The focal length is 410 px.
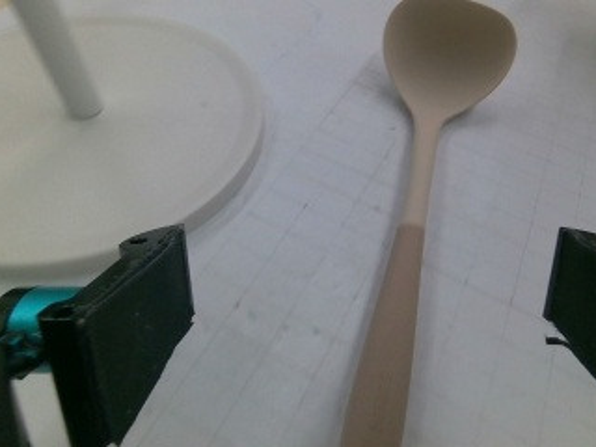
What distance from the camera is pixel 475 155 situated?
0.26 m

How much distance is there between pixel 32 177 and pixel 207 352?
0.433ft

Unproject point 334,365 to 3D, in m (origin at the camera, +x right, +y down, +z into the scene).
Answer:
(0.016, 0.063, 0.178)

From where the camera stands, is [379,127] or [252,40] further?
[252,40]

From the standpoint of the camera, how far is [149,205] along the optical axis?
21.1cm

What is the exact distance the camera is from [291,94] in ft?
0.95

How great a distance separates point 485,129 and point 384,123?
74 millimetres

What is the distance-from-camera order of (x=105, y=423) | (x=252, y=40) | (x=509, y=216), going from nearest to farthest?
(x=105, y=423)
(x=509, y=216)
(x=252, y=40)

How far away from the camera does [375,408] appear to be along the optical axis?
154mm

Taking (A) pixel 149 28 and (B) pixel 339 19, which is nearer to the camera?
(A) pixel 149 28

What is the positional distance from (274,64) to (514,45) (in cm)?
16.9

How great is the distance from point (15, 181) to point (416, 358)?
0.22m

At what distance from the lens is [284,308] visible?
0.634ft

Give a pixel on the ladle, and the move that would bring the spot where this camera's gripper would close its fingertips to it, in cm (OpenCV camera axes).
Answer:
(418, 224), offset (4.7, -0.7, 10.2)

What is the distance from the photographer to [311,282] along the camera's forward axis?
0.662ft

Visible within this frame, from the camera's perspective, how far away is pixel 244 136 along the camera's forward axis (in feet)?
0.80

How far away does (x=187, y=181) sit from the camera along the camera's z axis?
0.22 m

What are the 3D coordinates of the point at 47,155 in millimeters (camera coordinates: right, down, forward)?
(-135, -37, 228)
